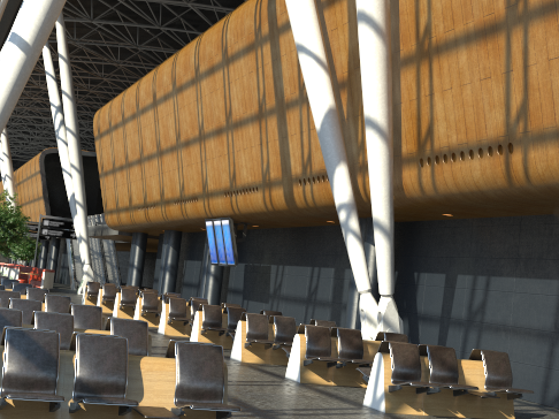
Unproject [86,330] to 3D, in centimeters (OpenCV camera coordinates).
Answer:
(-211, 134, 1133)

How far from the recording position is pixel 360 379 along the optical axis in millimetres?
15644

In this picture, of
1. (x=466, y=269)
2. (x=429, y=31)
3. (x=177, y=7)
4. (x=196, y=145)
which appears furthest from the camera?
(x=177, y=7)

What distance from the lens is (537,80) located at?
1320cm

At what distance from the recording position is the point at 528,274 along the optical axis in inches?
650

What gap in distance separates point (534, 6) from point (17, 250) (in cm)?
4705

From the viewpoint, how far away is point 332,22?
758 inches

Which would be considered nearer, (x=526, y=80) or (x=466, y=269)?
(x=526, y=80)

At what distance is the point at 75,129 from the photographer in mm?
47178

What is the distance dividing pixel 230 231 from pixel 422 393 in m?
15.4

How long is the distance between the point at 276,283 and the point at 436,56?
44.5ft

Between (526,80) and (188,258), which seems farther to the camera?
(188,258)

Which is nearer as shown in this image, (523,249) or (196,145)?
(523,249)

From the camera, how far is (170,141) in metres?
32.2

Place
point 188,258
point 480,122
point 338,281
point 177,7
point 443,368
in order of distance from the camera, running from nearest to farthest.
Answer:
point 443,368 < point 480,122 < point 338,281 < point 188,258 < point 177,7

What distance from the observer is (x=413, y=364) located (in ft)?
41.5

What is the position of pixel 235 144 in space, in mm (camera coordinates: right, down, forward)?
(-1109, -1645, 25940)

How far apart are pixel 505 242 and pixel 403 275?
3900 millimetres

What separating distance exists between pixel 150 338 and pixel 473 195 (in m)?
6.14

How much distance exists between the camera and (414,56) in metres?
16.4

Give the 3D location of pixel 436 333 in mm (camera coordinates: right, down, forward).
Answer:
(3007, 2369, 19216)

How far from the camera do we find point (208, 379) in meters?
8.43

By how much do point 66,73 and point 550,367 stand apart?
35.0 metres
